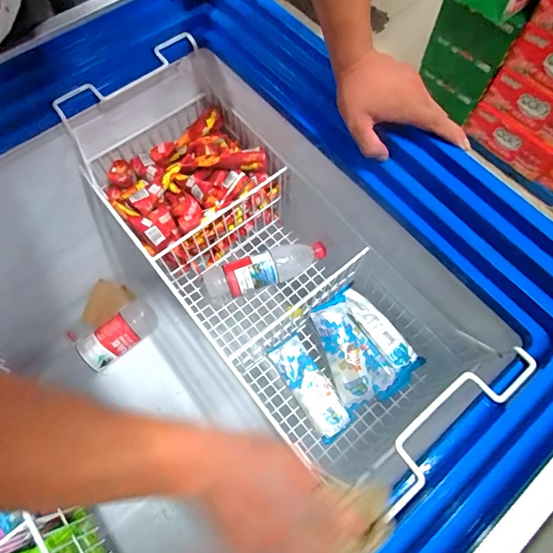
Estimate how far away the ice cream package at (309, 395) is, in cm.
65.3
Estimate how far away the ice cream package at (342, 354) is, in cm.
66.2
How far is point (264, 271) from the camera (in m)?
0.679
